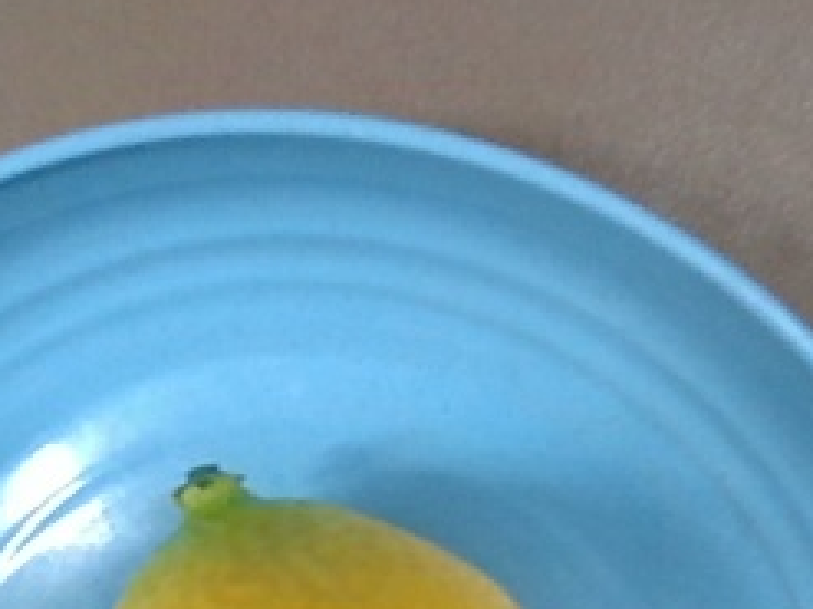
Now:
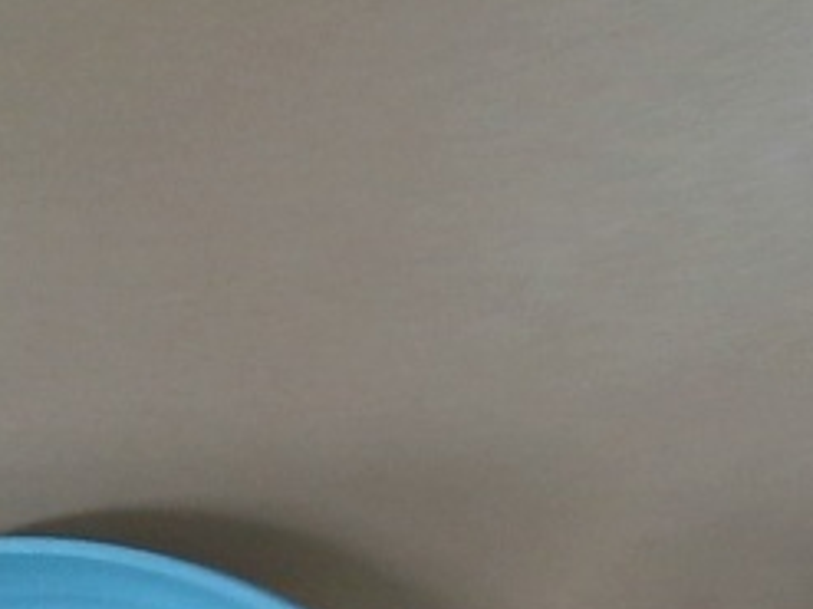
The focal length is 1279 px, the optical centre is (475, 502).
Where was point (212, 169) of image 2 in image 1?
out of view
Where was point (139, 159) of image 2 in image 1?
out of view
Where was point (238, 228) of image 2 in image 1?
out of view
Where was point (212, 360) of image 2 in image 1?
out of view
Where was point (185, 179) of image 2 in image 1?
out of view
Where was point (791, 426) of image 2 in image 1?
out of view
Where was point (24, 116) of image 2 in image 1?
out of view
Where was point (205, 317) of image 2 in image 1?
out of view
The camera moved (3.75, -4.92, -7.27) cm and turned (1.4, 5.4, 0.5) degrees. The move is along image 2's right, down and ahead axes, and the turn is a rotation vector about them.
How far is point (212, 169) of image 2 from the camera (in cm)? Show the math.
Match in image 1: out of view, so can't triangulate
Depth by eye ≈ 24.0 cm
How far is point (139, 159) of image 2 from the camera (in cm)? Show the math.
Match in image 1: out of view, so can't triangulate
Depth by eye ≈ 24.0 cm
